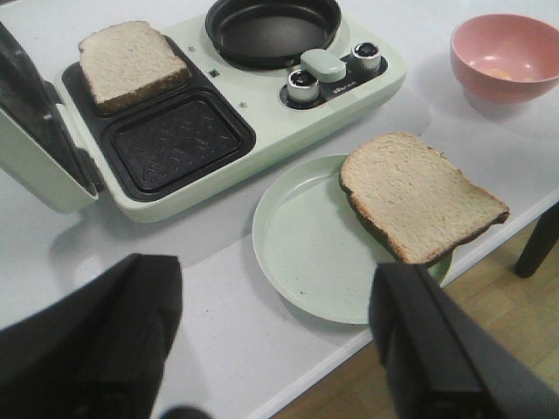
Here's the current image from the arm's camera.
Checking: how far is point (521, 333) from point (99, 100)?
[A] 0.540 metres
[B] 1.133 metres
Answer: [B]
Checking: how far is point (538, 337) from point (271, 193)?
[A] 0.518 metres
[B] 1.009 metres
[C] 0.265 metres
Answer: [B]
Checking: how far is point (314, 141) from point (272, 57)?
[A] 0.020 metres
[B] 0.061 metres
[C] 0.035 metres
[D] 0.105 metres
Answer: [D]
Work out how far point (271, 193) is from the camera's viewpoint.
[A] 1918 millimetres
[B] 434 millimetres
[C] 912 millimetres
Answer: [B]
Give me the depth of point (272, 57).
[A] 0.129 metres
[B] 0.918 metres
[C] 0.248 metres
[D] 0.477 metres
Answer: [D]
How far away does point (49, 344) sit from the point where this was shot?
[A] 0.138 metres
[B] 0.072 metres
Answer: [B]
